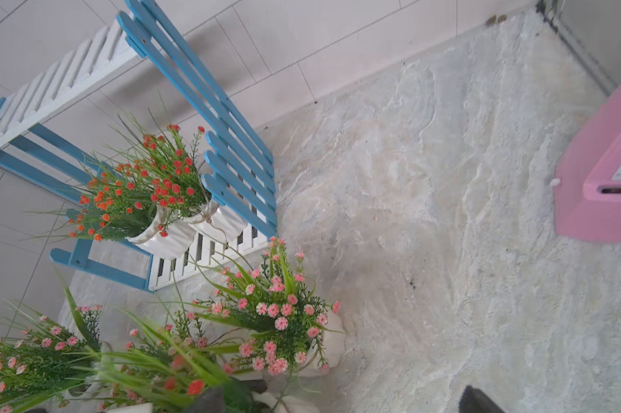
**what's the side-to-side gap from the fingers to the white ribbed pot at <219, 223>
[A] left 20.4cm
[B] right 20.4cm**
A

**How far is the white ribbed pot at <219, 223> in front of your fingers, counting only the direction they point?
[A] 59.8cm
[B] 35.0cm**
B

